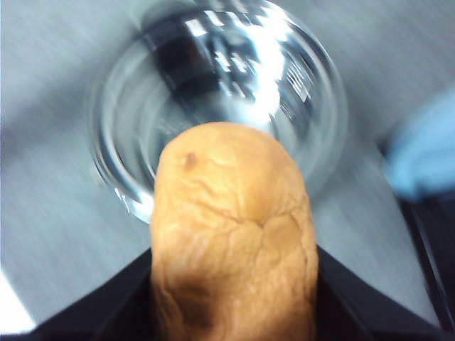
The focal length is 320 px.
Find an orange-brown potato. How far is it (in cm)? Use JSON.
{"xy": [234, 235], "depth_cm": 8.8}
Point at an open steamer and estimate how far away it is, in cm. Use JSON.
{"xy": [221, 99], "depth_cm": 39.6}
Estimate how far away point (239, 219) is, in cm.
9.0
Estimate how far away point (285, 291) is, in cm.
8.8
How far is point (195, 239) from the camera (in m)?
0.09
